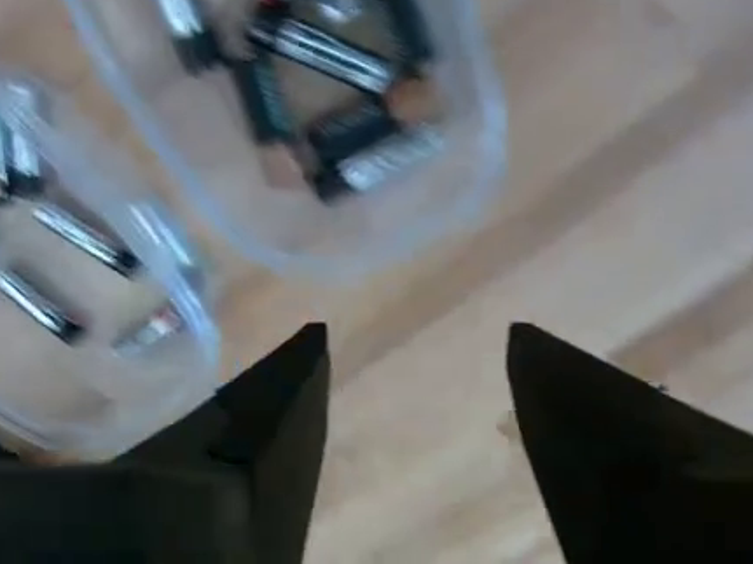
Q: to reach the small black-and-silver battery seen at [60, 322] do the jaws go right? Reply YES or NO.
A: NO.
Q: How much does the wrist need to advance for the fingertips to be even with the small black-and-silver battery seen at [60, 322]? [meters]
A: 0.120m or so.
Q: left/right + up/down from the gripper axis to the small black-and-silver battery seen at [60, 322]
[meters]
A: You'd move 0.145m to the left and 0.055m down.
